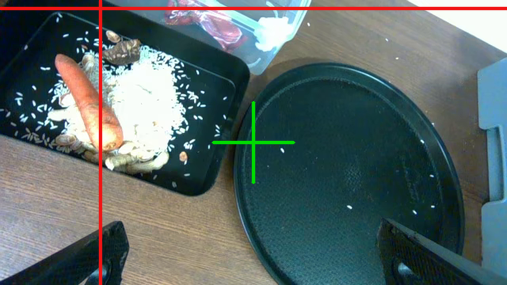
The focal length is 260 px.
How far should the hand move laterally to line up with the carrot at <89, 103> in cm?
16.9 cm to the left
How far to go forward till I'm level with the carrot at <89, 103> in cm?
around 18.3 cm
